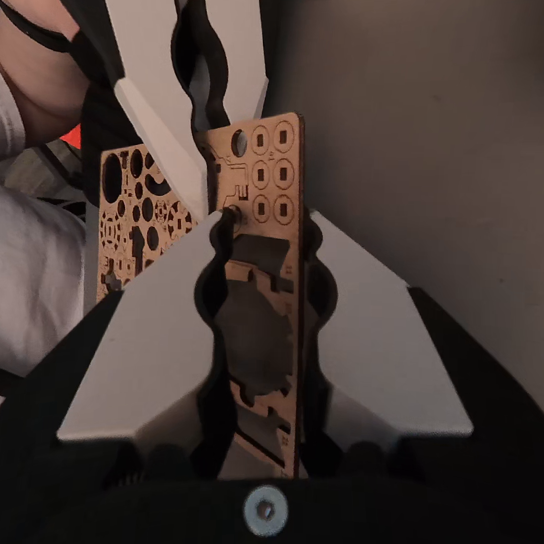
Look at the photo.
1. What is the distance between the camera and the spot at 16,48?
30.3 cm
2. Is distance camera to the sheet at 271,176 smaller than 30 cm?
yes
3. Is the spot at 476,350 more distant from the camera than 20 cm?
no
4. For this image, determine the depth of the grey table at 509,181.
11.5 cm
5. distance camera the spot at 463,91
12.5 cm
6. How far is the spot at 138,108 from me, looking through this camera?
13.7 cm
